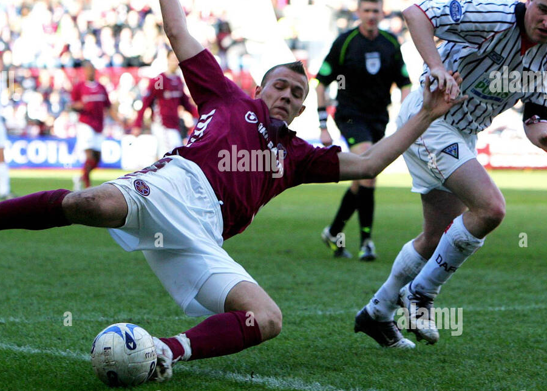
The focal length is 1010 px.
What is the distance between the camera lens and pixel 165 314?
6.03 m

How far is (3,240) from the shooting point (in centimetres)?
1026

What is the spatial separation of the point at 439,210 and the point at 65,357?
2261mm

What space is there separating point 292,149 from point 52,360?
1485 mm

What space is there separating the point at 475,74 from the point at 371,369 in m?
1.71

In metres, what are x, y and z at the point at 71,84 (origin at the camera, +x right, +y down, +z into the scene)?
(-5.26, -2.91, 26.26)

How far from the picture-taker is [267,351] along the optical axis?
5.04 m

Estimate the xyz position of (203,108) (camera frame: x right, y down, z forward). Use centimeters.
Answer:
(-33, -41, 470)

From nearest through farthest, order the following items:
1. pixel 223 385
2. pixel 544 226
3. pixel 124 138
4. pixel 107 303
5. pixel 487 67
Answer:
pixel 223 385
pixel 487 67
pixel 107 303
pixel 544 226
pixel 124 138

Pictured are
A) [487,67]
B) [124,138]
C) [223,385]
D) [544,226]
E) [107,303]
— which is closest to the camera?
[223,385]

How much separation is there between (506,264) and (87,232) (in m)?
4.73

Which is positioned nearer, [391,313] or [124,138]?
[391,313]

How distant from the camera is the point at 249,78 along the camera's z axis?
2604 cm

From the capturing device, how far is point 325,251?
9.79m

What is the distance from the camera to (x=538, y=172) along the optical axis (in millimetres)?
25435

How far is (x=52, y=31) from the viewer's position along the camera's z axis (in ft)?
88.5

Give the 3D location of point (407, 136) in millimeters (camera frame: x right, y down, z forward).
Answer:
(585, -258, 4423)

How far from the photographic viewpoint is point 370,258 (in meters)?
9.05

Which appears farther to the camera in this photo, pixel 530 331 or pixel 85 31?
pixel 85 31

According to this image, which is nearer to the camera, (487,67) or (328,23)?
(487,67)

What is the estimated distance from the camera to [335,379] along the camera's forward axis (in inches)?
175

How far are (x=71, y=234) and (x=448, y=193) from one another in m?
6.14

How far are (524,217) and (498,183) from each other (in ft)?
23.6
